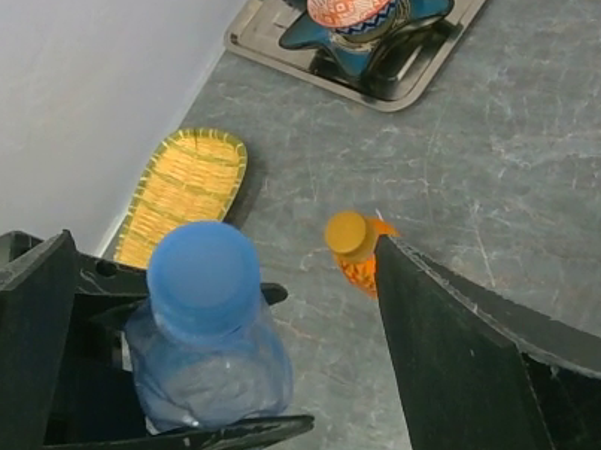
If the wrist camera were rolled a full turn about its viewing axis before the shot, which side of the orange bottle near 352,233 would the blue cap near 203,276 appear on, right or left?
left

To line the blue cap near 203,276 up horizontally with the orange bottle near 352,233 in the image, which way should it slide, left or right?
right

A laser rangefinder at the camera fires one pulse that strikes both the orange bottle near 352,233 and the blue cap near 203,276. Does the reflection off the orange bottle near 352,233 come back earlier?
no

